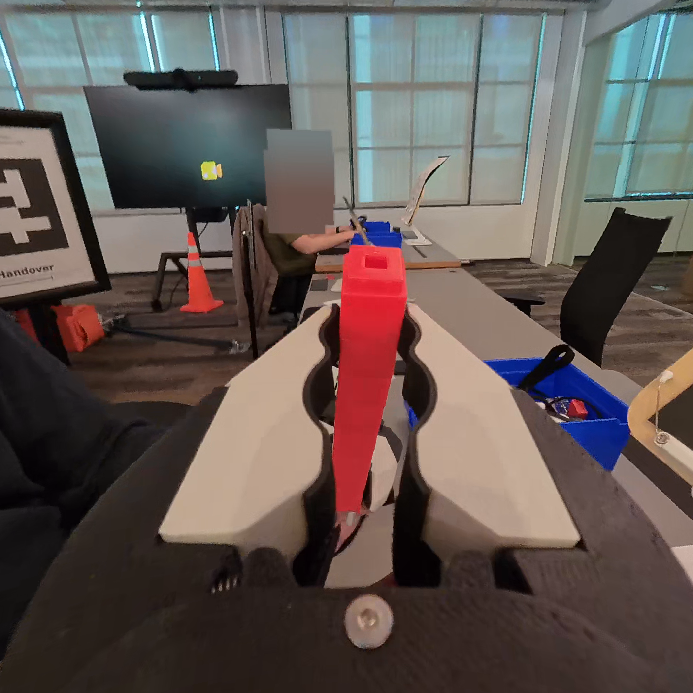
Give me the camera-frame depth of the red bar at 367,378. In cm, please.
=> 14.7
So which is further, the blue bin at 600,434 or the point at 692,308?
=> point at 692,308
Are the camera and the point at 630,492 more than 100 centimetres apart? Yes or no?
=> No.
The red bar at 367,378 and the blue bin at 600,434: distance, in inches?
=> 20.8
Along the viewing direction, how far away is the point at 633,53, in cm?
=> 425.7
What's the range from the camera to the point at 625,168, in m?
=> 4.721
